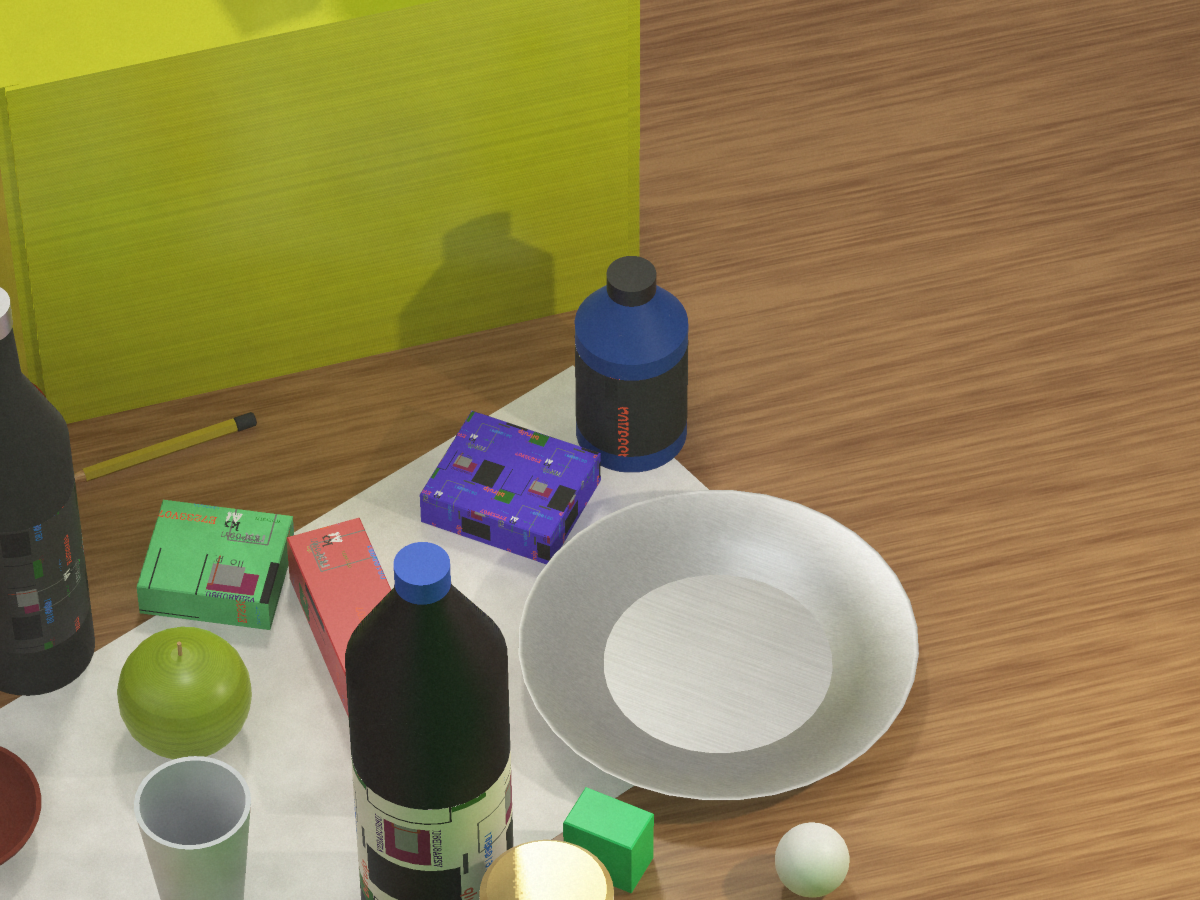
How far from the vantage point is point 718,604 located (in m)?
3.01

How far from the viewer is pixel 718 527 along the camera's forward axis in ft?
9.97

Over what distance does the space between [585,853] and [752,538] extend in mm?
340

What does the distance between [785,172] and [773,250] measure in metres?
0.07

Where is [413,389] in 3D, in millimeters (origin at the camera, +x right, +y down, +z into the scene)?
(-117, -38, 3137)

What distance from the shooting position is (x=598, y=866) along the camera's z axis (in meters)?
2.75

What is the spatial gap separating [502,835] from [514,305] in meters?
0.49

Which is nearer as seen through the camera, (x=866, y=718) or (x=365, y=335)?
(x=866, y=718)

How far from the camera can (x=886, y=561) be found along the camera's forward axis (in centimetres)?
304.2

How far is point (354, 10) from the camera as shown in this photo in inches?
115.79

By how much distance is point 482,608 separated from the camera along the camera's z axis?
3.02 meters

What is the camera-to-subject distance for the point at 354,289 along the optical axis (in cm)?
310.7

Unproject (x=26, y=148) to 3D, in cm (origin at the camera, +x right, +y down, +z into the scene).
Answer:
(-33.7, -17.7, 293.6)

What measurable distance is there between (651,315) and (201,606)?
322mm

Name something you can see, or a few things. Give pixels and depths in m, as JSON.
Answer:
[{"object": "pencil", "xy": [166, 447], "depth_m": 3.095}, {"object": "bottle", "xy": [631, 370], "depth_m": 3.020}]

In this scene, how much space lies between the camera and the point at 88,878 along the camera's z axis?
9.469 feet

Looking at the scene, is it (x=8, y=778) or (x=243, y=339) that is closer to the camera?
(x=8, y=778)
